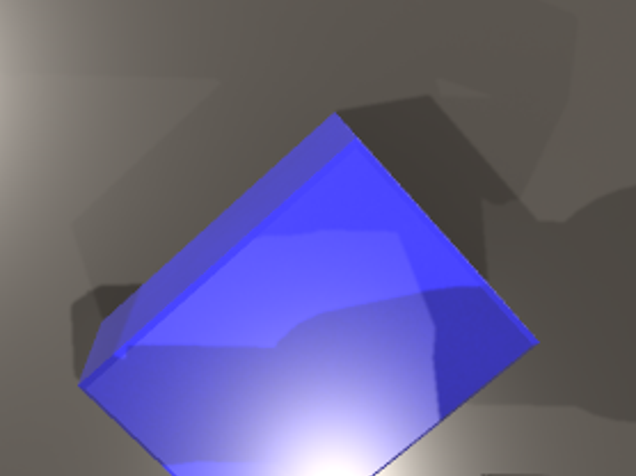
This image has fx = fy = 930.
the block near (x=300, y=342) depth estimate ... 14.8 cm
point (x=396, y=159) vs point (x=300, y=177) farther ... Point (x=396, y=159)
point (x=451, y=335) depth estimate ... 15.0 cm
distance point (x=364, y=65) to the block near (x=300, y=342) ... 5.3 cm
point (x=300, y=136) camera distance ... 17.1 cm
lens-to-point (x=616, y=291) distance ... 18.5 cm
